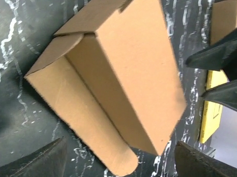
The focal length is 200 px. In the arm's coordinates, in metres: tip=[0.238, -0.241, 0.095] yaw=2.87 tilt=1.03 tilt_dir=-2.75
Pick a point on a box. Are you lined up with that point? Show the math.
Box: at (135, 71)
Spot straight below the gripper: (56, 123)
Error right in the picture ≈ 0.053 m
Error up in the picture ≈ 0.048 m
Picture right, in the arm's axes = (cos(yaw), sin(yaw)) = (cos(2.87), sin(2.87)) = (-0.963, 0.268)
Picture up, in the arm's axes = (-sin(yaw), cos(yaw)) = (-0.268, -0.963)
Move = error right * picture right + error up * picture up = 0.053 * (-0.963, 0.268) + 0.048 * (-0.268, -0.963) = (-0.064, -0.032) m
Target = tip + move = (0.238, -0.241) + (-0.064, -0.032) = (0.174, -0.273) m
Distance to move = sqrt((-0.064)^2 + (-0.032)^2) = 0.072 m
Lined up (within 0.02 m)? 0.072 >= 0.02, so no
